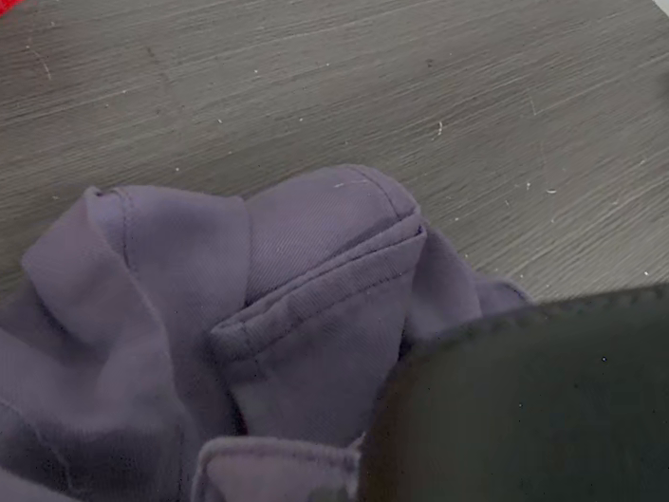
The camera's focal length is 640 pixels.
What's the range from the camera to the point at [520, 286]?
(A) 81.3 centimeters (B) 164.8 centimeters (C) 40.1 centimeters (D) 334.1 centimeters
(C) 40.1 centimeters

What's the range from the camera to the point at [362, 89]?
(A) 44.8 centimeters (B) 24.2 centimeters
(A) 44.8 centimeters

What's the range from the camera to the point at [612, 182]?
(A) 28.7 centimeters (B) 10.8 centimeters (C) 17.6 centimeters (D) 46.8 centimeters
(D) 46.8 centimeters

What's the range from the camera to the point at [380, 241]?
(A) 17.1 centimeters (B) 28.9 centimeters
(B) 28.9 centimeters

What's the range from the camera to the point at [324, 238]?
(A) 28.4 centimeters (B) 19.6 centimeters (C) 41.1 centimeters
(A) 28.4 centimeters

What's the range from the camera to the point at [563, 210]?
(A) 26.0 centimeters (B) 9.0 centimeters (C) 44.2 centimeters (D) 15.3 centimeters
(C) 44.2 centimeters

